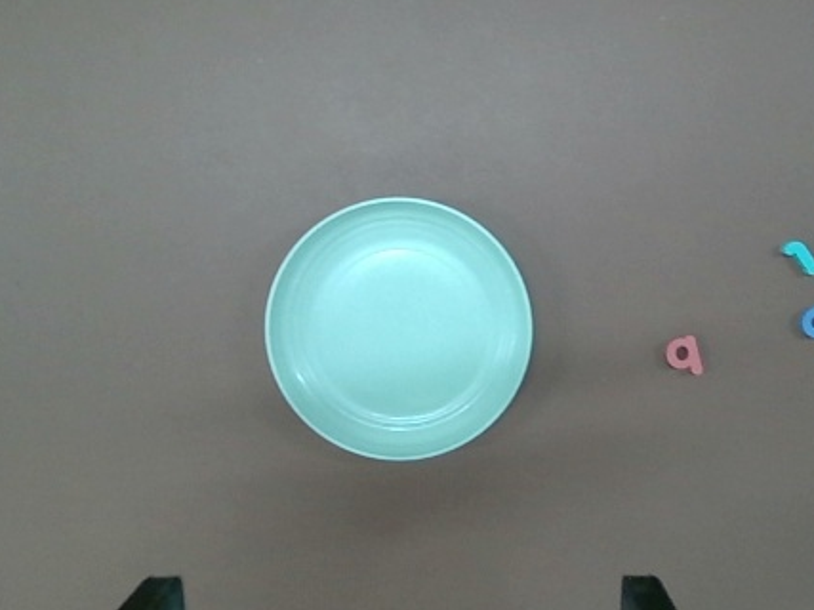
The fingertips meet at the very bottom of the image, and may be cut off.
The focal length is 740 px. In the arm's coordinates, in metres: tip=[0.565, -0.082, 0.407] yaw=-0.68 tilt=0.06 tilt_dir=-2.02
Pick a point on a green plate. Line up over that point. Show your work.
Green plate: pixel (397, 323)
Where the gripper would land: (431, 315)
Offset right in the image ≈ -0.025 m
Offset up in the image ≈ -0.005 m
Image right, in the arm's axes = (cos(yaw), sin(yaw)) = (cos(-0.68), sin(-0.68)) = (0.778, -0.629)
Image up, in the arm's axes = (-sin(yaw), cos(yaw)) = (0.629, 0.778)
Move = offset right × image right + offset up × image up = -0.025 × (0.778, -0.629) + (-0.005) × (0.629, 0.778) = (-0.023, 0.012) m
Goal = tip + move = (0.565, -0.082) + (-0.023, 0.012) = (0.542, -0.070) m
Distance to move = √((-0.023)² + 0.012²) = 0.026 m
Lined up to begin with (within 0.02 m)? 0.026 ≥ 0.02, so no
